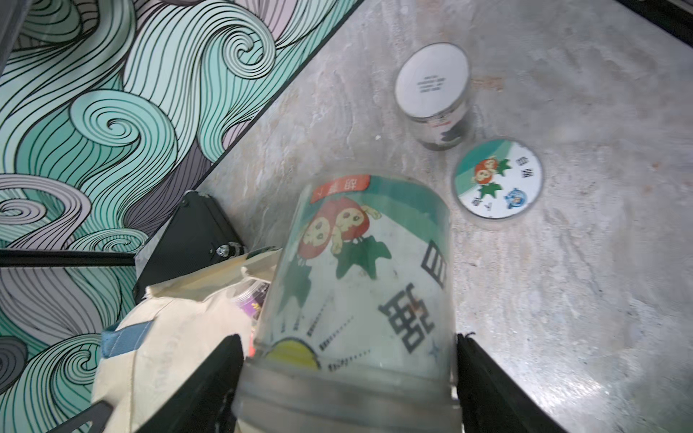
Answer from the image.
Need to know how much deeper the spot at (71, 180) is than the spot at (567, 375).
~29.2 cm
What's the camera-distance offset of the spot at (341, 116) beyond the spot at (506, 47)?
~12.3 cm
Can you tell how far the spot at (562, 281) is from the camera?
~27.6 cm
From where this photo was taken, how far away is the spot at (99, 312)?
~64.7 cm
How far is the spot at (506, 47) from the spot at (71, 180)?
~90.2 cm
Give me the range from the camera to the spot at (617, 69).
~28.8 cm
